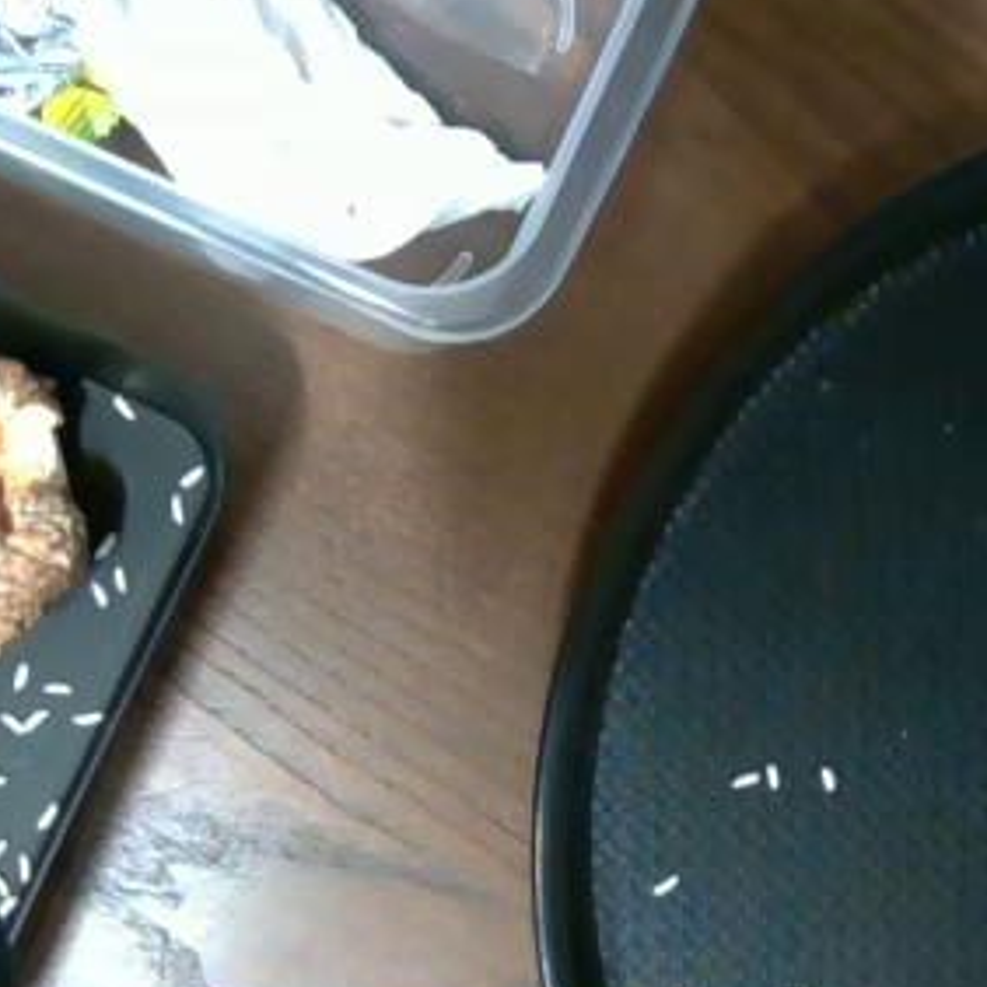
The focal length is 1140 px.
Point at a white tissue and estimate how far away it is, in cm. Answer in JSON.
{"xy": [306, 145], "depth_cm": 24.5}
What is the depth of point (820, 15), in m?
0.286
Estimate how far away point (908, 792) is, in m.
0.284
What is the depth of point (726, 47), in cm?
28.3
